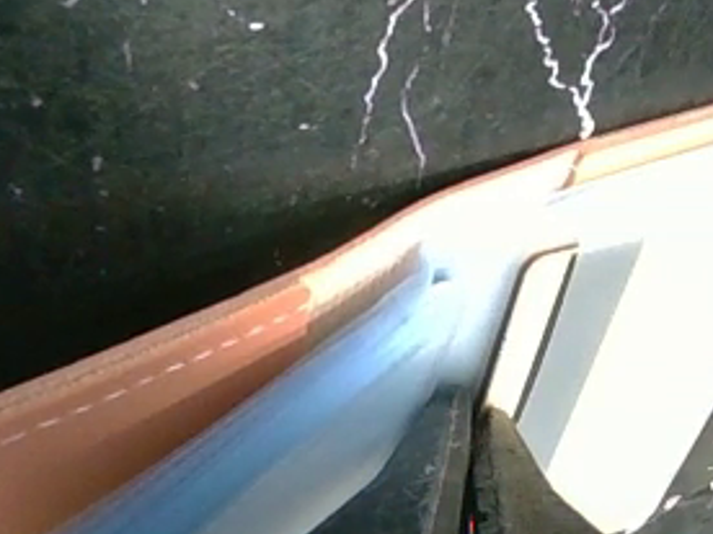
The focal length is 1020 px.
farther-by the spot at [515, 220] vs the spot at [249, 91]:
3.2 cm
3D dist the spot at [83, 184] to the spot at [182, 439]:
3.1 cm
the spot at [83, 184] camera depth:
9.1 cm
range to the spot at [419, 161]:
11.3 cm
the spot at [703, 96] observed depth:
13.7 cm
